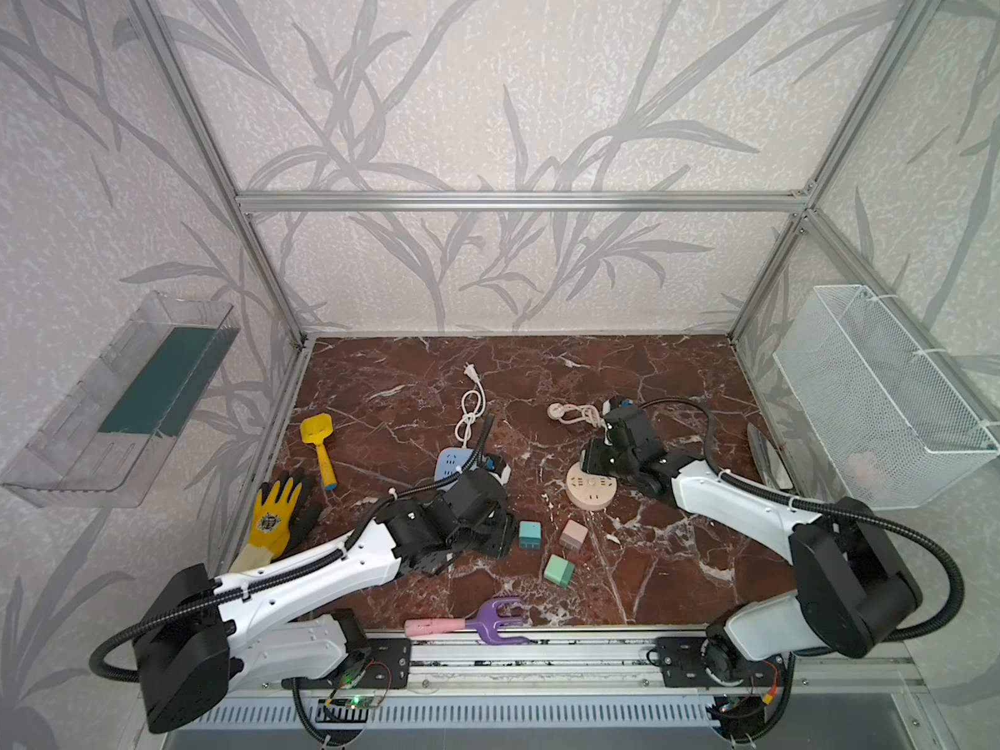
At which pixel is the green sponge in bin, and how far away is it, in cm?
(164, 395), 64.1 cm
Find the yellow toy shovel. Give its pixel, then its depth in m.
(314, 430), 1.026 m
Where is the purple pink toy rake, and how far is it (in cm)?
(489, 620), 78.6 cm
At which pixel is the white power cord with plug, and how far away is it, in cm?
(473, 402), 109.7 cm
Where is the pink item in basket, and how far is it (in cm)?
(862, 467), 76.1 cm
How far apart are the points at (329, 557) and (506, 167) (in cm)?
78.6
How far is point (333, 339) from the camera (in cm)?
124.1
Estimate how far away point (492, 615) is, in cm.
79.4
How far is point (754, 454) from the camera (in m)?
1.000
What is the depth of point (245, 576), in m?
0.448
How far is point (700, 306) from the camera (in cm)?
122.9
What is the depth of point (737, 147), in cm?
90.5
